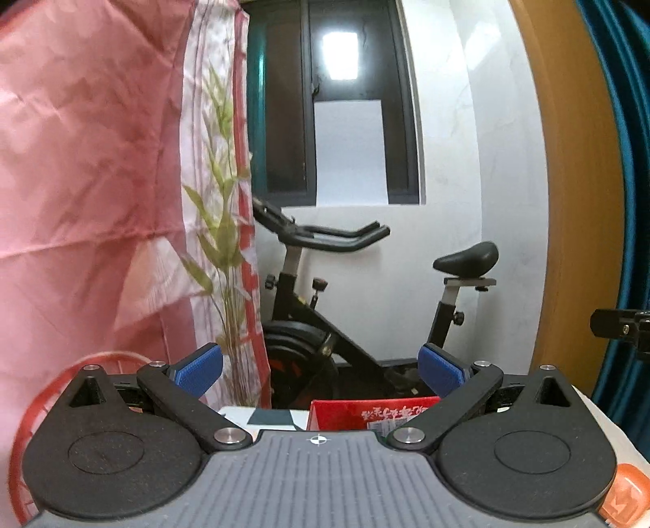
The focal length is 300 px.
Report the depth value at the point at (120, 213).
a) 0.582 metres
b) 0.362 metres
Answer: b
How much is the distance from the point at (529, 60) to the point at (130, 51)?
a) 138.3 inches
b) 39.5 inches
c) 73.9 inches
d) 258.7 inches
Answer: b
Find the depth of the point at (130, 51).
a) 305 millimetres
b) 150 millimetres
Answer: a
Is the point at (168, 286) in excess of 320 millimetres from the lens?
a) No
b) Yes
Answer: b
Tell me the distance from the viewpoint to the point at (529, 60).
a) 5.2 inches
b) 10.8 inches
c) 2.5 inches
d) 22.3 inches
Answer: d
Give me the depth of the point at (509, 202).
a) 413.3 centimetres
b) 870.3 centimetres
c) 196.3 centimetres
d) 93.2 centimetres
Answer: d
